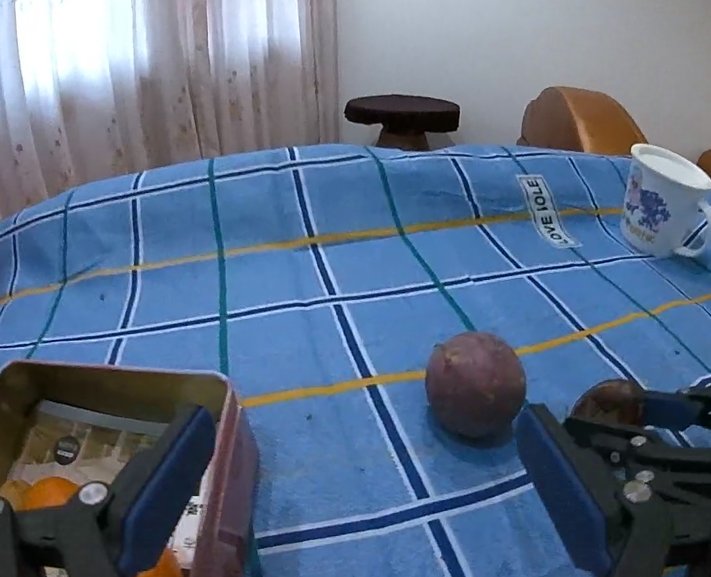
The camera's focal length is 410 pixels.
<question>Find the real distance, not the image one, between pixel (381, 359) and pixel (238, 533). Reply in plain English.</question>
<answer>My estimate is 12.7 centimetres.</answer>
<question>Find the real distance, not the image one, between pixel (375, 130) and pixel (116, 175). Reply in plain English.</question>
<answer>My estimate is 162.5 centimetres.</answer>
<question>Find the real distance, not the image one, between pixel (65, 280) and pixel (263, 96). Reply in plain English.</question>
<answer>My estimate is 163.3 centimetres.</answer>
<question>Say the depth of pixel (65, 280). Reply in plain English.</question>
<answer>Estimated at 29.9 centimetres.</answer>
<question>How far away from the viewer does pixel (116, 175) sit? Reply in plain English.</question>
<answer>102.9 centimetres from the camera.</answer>
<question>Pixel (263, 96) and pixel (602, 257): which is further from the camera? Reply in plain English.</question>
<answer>It would be pixel (263, 96).</answer>
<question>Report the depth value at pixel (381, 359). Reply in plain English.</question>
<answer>Roughly 23.0 centimetres from the viewpoint.</answer>
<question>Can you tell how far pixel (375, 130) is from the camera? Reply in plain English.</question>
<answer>That's 228.6 centimetres.</answer>
